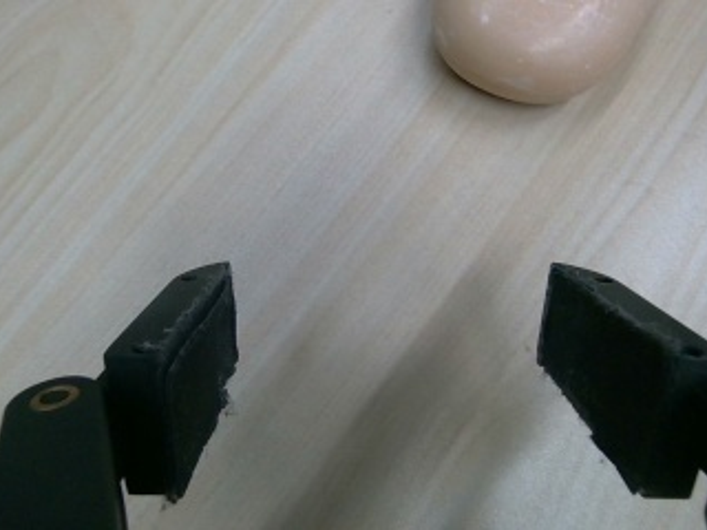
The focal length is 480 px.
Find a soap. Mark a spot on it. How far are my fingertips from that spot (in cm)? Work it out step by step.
Where the fingertips would meet: at (387, 297), depth ≈ 11.4 cm
Soap: at (535, 45), depth ≈ 12.0 cm
Ahead = object depth - fingertip depth = 12.0 - 11.4 = 0.6 cm
Right of the fingertips ≈ 3.8 cm
Down from the fingertips ≈ -6.3 cm
Total distance = √(ahead² + right² + down²) = √(0.6² + 3.8² + (-6.3)²) = 7.4 cm
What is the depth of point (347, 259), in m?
0.135
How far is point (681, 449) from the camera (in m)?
0.067
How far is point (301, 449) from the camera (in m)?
0.126
